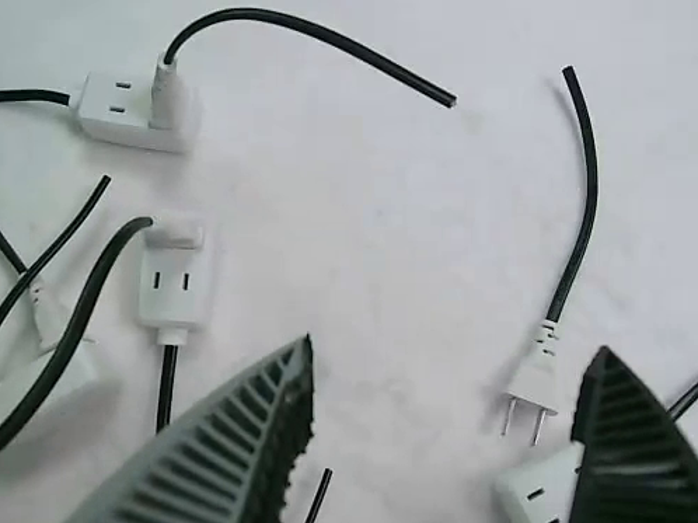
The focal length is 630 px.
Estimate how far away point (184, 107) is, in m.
0.297
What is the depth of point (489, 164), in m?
0.301
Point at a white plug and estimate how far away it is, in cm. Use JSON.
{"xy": [153, 114], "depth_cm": 29.6}
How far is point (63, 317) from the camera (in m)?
0.285
